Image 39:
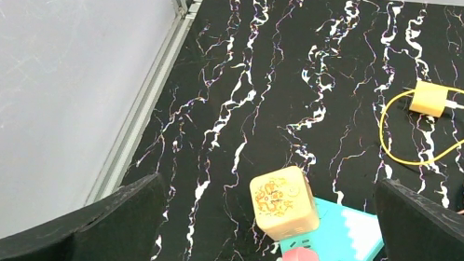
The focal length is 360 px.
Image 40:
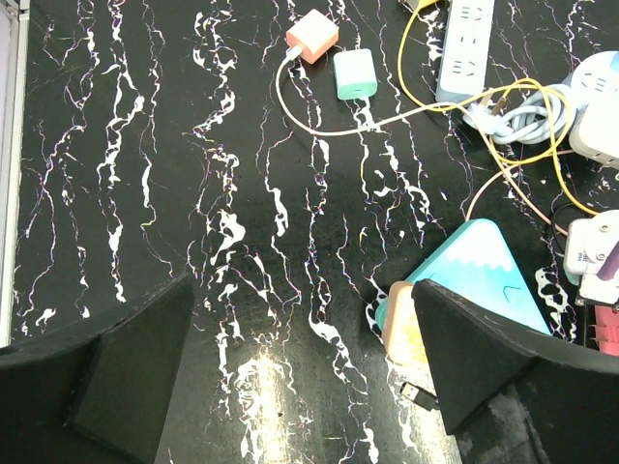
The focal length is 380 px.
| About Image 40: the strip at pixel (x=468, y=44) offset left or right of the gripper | 166 millimeters right. |
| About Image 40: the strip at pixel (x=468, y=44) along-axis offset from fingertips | 329 millimeters. |
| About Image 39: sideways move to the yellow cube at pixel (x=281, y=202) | 8 millimeters right. |
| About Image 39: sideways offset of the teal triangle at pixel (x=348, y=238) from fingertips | 79 millimeters right. |
